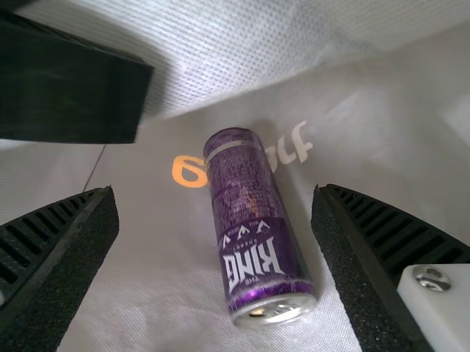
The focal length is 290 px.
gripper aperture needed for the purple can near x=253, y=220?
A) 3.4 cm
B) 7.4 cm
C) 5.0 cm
C)
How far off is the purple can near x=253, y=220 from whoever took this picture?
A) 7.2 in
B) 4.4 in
A)
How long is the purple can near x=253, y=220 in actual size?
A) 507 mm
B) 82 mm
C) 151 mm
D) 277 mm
C)
